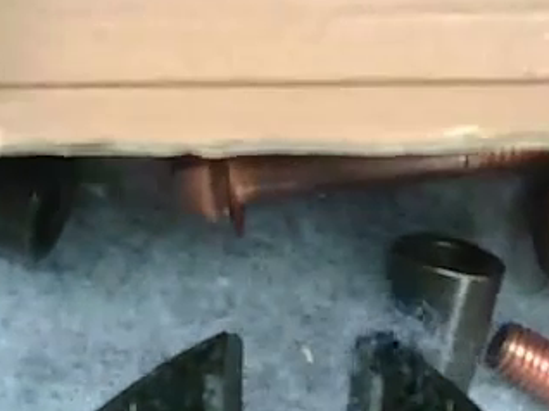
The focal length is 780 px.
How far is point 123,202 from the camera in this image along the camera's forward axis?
0.13 meters

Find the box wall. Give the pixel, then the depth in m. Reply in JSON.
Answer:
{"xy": [337, 118], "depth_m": 0.091}

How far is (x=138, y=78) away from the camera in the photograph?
126mm

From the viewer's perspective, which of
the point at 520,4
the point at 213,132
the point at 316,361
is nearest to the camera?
the point at 213,132

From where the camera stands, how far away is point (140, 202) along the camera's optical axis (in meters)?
0.13

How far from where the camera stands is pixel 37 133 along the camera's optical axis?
8.6cm

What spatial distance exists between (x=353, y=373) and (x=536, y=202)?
0.04 m

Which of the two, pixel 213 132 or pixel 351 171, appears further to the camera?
pixel 351 171

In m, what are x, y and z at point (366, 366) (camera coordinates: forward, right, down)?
(0.124, 0.015, 0.026)

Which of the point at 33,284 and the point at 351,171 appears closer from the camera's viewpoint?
the point at 351,171

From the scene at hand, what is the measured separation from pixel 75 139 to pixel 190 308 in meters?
0.06

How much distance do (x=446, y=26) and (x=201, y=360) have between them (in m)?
0.06

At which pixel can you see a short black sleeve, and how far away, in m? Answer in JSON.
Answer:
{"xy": [444, 294], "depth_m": 0.121}

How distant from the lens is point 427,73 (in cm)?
12.1

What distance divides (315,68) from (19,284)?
65 mm

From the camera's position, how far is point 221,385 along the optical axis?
0.370 feet

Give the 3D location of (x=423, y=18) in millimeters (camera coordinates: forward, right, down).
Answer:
(119, 23, -29)

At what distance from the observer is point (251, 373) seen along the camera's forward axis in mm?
140

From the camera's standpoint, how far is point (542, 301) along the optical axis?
13.1cm
